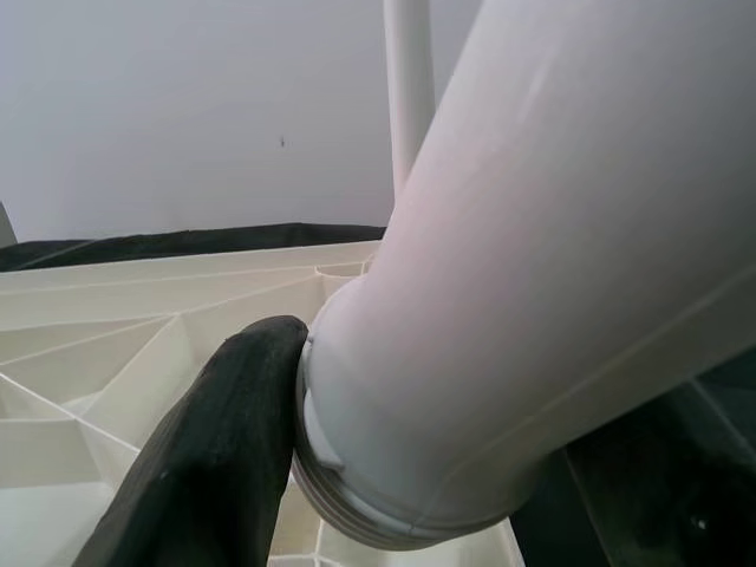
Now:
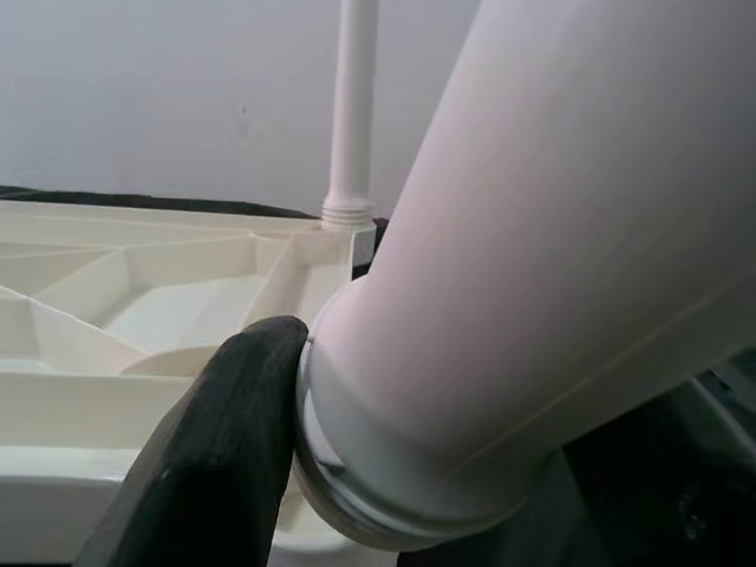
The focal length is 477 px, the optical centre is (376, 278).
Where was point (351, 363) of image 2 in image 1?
moved
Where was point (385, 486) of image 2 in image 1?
moved
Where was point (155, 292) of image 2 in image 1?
hidden
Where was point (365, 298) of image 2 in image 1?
moved
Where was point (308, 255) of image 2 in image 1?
hidden
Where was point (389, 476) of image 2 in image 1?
moved
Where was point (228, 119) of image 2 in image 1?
[271, 139]
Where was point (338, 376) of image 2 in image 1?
moved
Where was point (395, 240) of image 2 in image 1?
moved
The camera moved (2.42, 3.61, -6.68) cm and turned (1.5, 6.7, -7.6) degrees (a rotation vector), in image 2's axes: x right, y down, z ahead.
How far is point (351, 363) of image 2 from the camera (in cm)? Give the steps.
Match in image 1: it moved, so can't triangulate
Depth by eye ~ 6.5 cm
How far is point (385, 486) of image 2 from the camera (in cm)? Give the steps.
Match in image 1: it moved, so can't triangulate
Depth by eye ~ 6.6 cm
